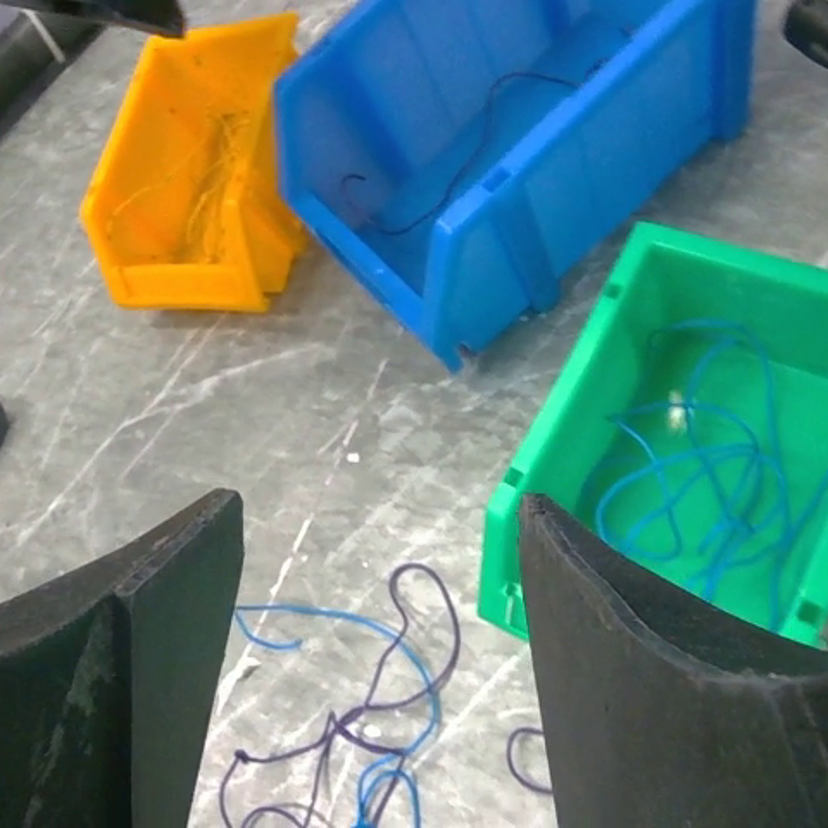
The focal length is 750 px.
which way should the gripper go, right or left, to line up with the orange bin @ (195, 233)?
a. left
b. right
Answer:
a.
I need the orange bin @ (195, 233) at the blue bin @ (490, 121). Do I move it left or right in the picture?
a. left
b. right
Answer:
b.
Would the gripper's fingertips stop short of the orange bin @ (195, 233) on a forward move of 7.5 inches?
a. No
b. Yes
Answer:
b.
